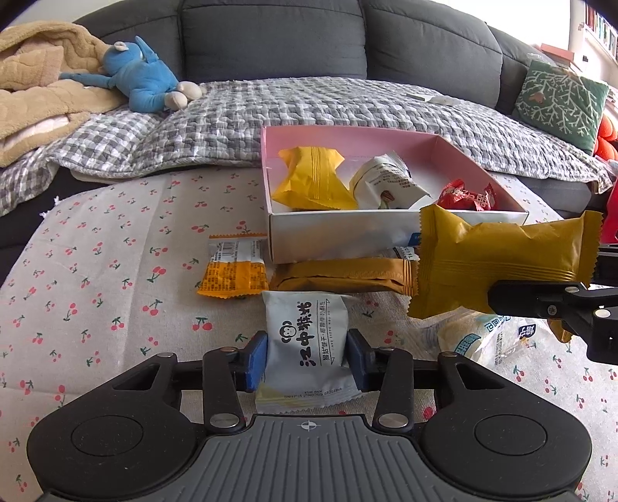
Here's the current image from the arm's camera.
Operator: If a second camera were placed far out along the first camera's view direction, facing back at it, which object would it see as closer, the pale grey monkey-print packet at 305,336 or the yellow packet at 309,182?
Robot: the yellow packet
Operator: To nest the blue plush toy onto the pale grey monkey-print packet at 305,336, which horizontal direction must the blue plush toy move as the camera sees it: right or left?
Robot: right
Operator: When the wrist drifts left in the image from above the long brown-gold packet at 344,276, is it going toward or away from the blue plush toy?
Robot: toward
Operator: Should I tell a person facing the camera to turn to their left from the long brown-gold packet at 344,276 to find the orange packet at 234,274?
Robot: no
